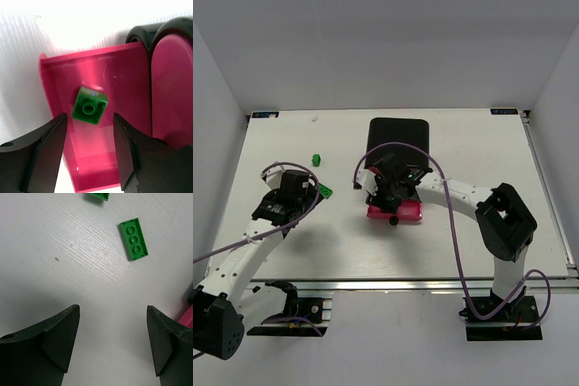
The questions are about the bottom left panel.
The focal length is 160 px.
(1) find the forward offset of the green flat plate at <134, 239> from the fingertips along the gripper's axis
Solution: About 0.155 meters along the axis.
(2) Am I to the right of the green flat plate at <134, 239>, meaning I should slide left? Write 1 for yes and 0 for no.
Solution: 0
